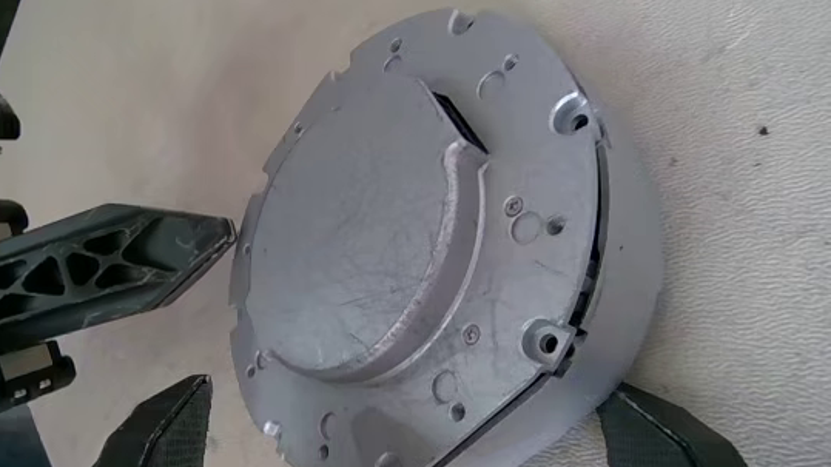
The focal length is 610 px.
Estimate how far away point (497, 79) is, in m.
0.102
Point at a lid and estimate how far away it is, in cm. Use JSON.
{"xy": [424, 233], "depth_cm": 9.5}
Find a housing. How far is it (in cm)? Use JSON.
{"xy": [623, 333], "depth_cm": 9.0}
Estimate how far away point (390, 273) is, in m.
0.100
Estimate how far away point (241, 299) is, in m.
0.134
